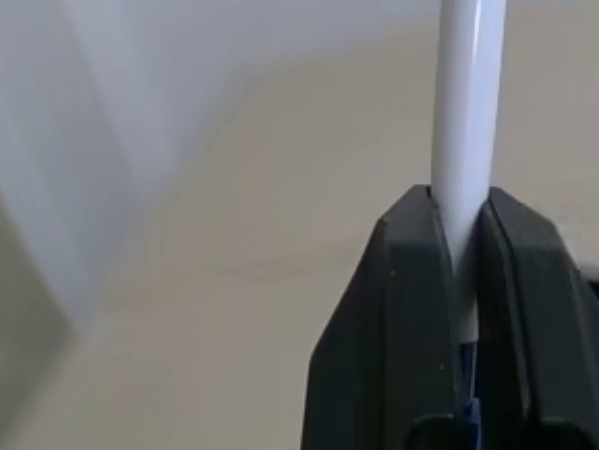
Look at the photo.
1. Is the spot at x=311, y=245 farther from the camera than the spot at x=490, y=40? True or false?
True
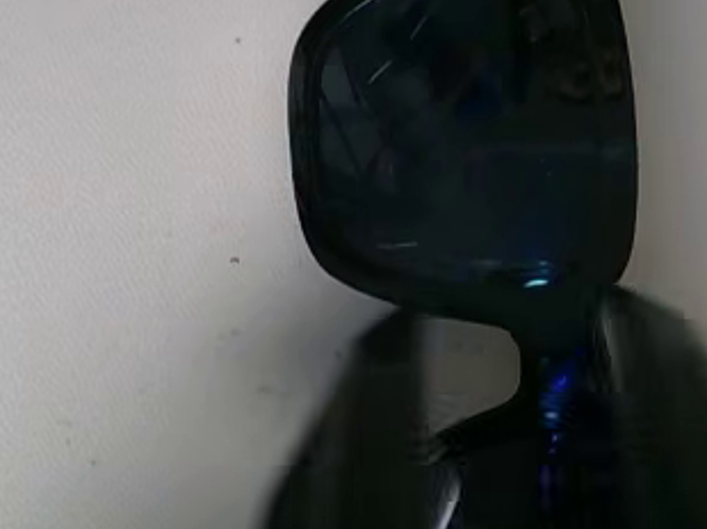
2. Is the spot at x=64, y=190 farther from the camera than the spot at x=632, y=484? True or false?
True
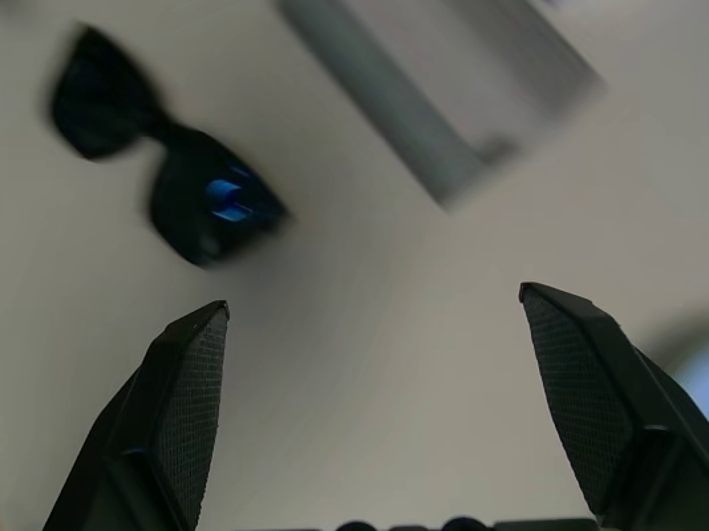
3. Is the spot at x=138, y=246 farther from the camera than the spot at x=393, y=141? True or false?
False
